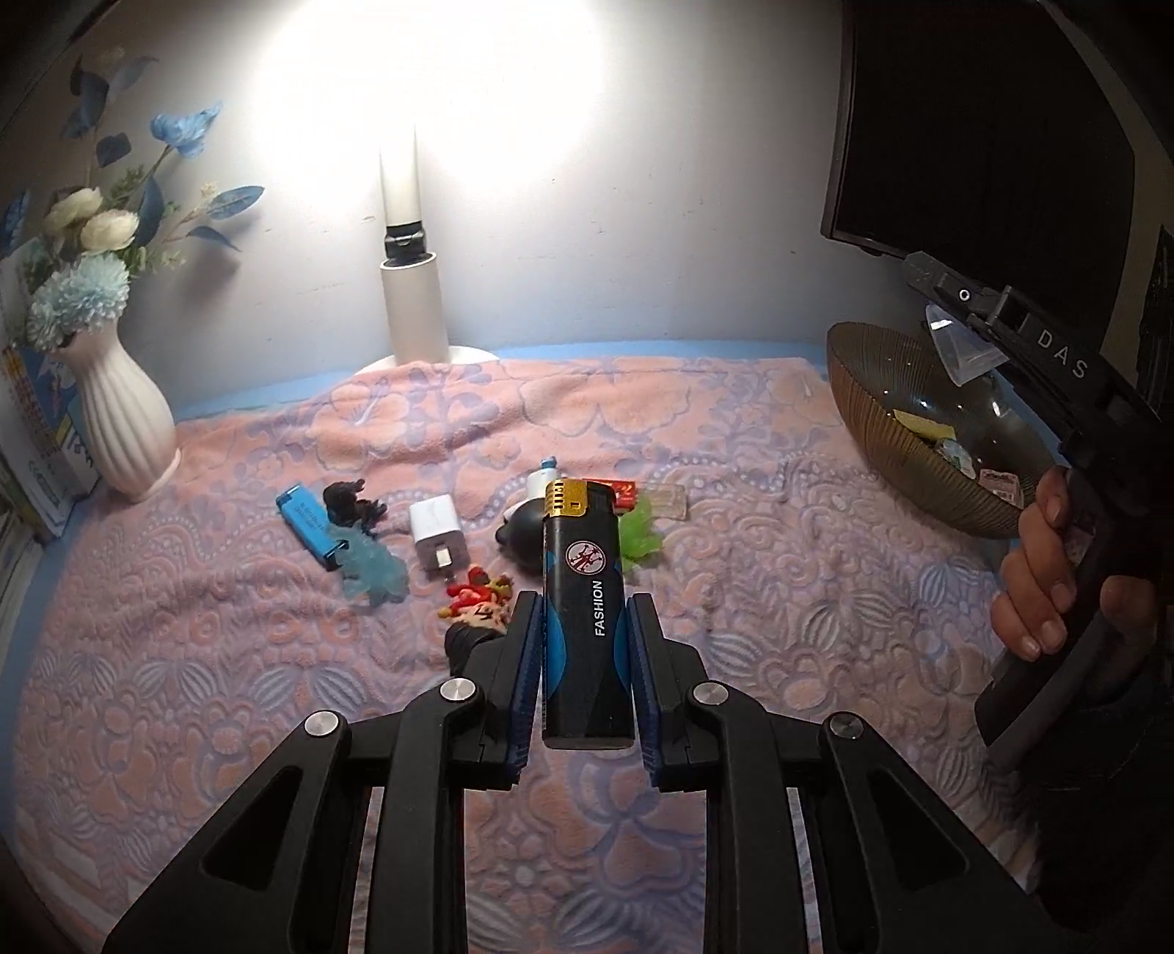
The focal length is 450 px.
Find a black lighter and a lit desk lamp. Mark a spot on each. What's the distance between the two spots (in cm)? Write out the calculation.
Black lighter: at (584, 588), depth ≈ 11.4 cm
Lit desk lamp: at (412, 309), depth ≈ 31.9 cm
Difference in the image plane ≈ 21.5 cm
Depth difference = 31.9 − 11.4 = 20.5 cm
Distance = √(difference in the image plane² + depth difference²) = √(21.5² + 20.5²) = 29.7 cm
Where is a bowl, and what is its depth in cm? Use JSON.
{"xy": [881, 412], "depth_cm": 23.8}
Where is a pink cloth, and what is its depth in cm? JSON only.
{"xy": [220, 661], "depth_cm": 17.8}
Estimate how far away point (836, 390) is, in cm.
29.5
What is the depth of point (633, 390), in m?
0.36
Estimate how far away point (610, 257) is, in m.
0.40
